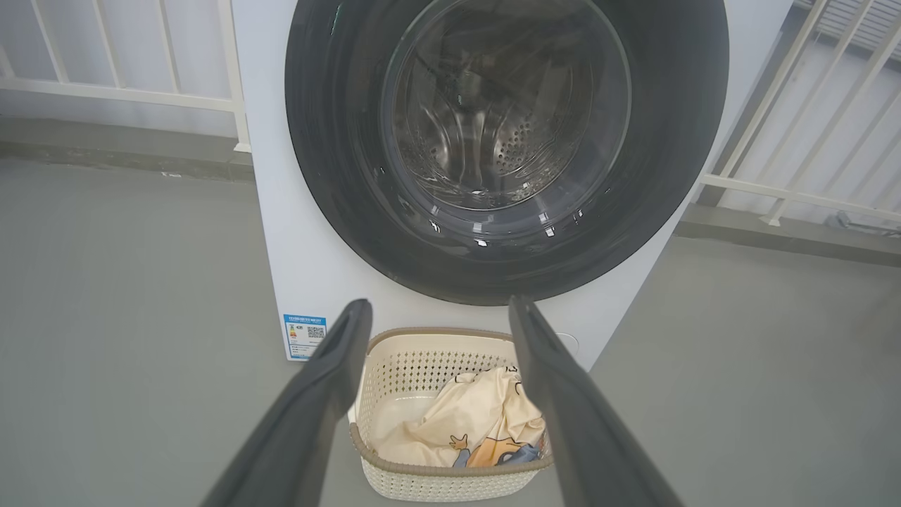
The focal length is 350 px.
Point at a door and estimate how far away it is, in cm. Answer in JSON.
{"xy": [331, 141], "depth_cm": 36.6}
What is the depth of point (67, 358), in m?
0.558
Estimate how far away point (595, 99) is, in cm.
40.5
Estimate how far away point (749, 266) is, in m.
1.193
